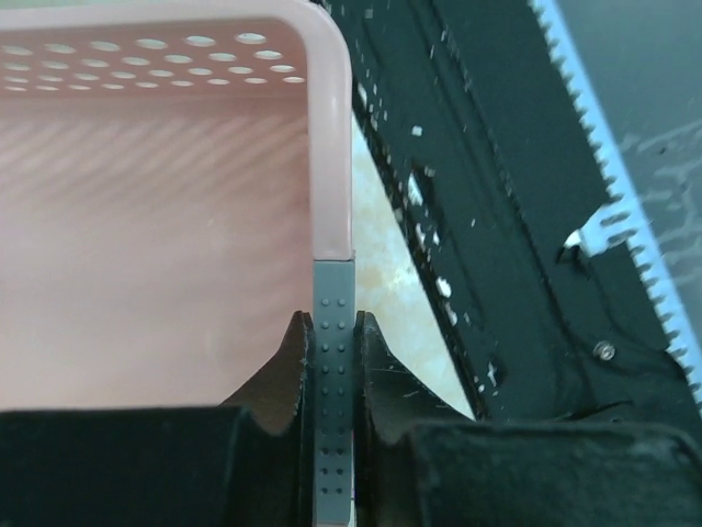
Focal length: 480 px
the point at (x=596, y=292) distance from viewpoint: 27.7 cm.
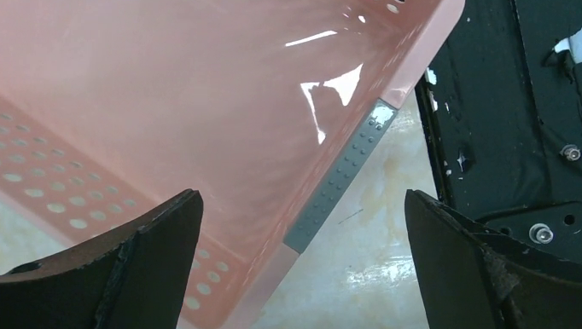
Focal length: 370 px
the point at (x=79, y=212) distance from viewpoint: 21.2 cm.
